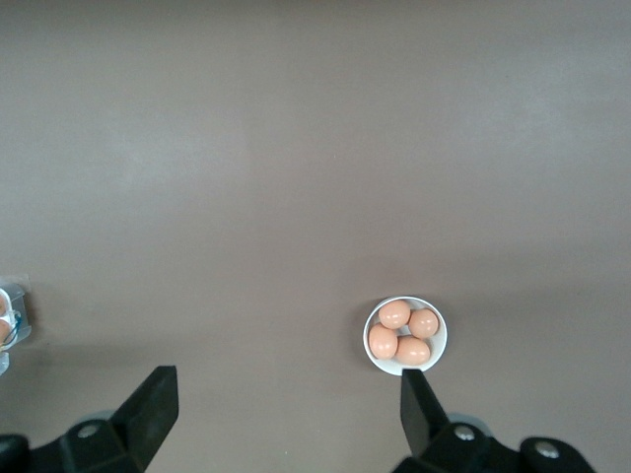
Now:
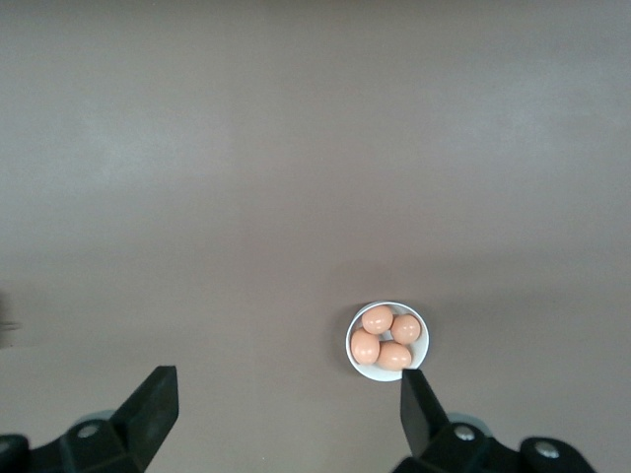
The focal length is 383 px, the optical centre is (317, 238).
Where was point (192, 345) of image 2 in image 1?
[214, 342]
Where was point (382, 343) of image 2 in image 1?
[400, 338]
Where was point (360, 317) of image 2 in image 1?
[377, 312]
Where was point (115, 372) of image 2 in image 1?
[143, 369]
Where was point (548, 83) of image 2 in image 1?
[565, 69]
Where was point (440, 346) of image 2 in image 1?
[458, 341]
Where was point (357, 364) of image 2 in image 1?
[375, 358]
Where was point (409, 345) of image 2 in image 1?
[427, 339]
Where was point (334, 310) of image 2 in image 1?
[351, 306]
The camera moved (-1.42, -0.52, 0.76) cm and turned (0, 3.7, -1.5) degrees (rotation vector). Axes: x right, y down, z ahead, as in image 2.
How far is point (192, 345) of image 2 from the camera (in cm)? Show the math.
Same point in image 1: (214, 342)
Lens distortion: small
With the camera's turn undone = (214, 342) rotated by (0, -3.7, 1.5) degrees = (184, 341)
Shift in x = 184 - 192 = -8 px, too small to triangulate
Depth by eye ≈ 58.6 cm
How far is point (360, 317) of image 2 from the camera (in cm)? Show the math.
Same point in image 1: (377, 312)
Lens distortion: small
With the camera's turn undone = (377, 312) rotated by (0, -3.7, 1.5) degrees = (350, 313)
Shift in x = 350 - 360 = -10 px
Pixels from centre = 350 - 317 = 33 px
Depth = (focal length × move right - pixels from centre × move ahead) / shift = (383 × (-1.42) - 33 × 0.76) / (-10) = (-543.86 - 25.08) / (-10) = -568.94 / (-10) = 56.9 cm
